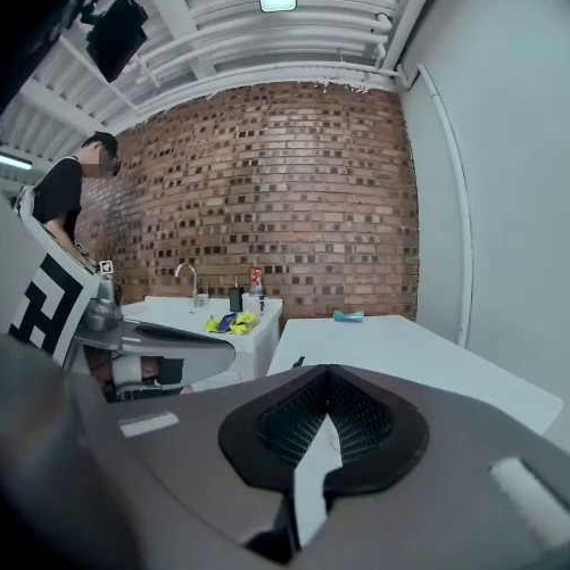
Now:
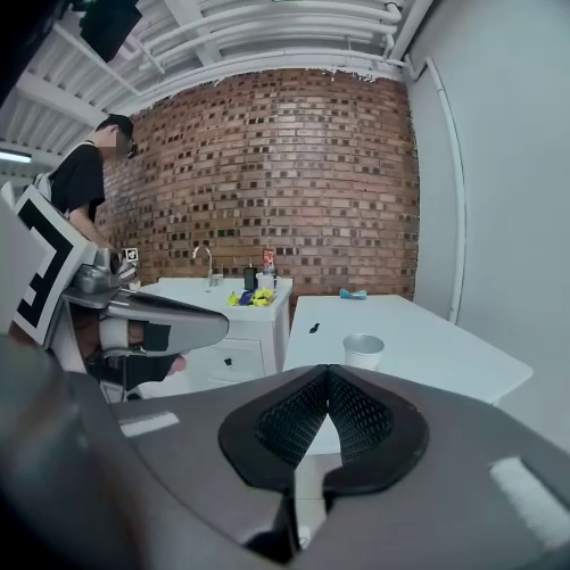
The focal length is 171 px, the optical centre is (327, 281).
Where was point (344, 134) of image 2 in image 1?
[336, 146]
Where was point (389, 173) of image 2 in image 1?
[385, 184]
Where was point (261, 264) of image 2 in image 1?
[248, 284]
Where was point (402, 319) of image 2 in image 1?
[405, 346]
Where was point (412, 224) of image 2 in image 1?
[411, 237]
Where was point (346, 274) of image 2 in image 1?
[341, 294]
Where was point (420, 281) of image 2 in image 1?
[421, 299]
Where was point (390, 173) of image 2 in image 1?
[386, 184]
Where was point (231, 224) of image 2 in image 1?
[218, 241]
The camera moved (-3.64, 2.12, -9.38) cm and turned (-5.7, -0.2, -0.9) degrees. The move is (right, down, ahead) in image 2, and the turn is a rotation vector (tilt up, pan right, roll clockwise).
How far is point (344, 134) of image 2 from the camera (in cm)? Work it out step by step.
Same point in image 1: (336, 146)
Lens distortion: too large to triangulate
Estimated depth ≈ 93.2 cm
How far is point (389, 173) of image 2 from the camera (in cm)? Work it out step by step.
Same point in image 1: (385, 184)
Lens distortion: too large to triangulate
Estimated depth ≈ 100.0 cm
